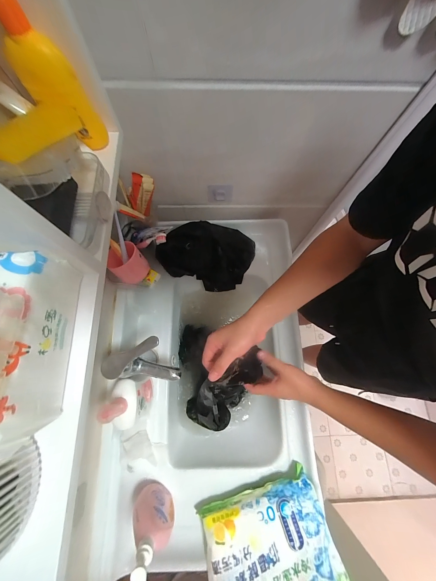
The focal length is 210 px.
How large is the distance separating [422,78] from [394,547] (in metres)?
2.208

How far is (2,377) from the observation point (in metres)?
0.156

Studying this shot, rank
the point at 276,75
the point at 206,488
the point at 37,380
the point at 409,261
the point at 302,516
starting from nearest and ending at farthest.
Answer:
the point at 37,380, the point at 409,261, the point at 276,75, the point at 302,516, the point at 206,488

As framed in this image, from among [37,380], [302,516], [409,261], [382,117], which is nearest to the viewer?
[37,380]

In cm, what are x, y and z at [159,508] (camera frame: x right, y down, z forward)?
(-11.8, 44.3, 43.6)

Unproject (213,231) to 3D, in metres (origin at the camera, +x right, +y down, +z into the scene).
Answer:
(-0.012, -0.167, 0.603)

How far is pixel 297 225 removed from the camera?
73.3 centimetres

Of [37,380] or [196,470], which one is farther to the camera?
[196,470]

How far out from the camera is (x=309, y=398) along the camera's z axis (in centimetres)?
40.6

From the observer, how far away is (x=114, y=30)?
0.264 meters

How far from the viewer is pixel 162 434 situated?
543 millimetres

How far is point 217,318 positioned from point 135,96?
53.9 centimetres

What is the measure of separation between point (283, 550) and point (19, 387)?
1.916 ft

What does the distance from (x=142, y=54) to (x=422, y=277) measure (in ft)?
1.604

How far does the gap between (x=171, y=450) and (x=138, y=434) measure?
0.348 feet

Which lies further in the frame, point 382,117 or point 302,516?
point 302,516

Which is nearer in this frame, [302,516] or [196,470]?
[302,516]

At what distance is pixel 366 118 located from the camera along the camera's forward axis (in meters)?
0.399

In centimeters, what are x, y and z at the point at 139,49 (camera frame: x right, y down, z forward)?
(-10.6, -32.9, 29.3)

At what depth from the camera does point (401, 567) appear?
1.230 meters

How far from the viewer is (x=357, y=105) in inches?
14.87

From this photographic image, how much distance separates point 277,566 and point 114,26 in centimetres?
89.4

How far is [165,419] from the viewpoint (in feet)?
1.857
